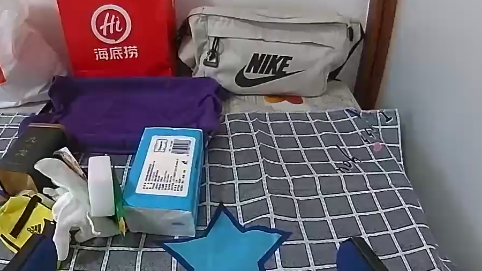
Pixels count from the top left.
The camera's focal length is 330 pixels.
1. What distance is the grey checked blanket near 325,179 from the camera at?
about 484 millimeters
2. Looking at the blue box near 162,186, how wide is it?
about 94 millimeters
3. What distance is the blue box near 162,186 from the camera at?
about 408 millimeters
